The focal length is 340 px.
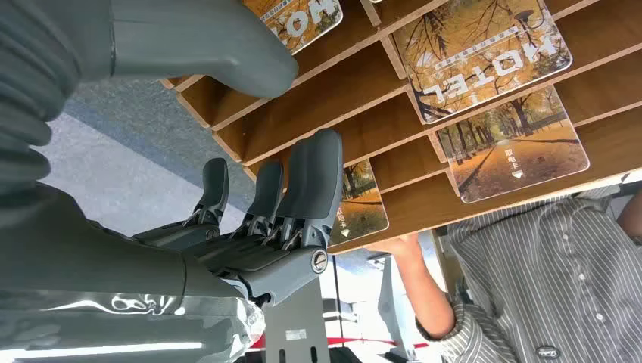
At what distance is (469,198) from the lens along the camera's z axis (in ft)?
0.542

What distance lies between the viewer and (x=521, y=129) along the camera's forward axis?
0.155 metres

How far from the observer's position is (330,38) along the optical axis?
0.458ft

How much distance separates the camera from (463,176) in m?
0.166
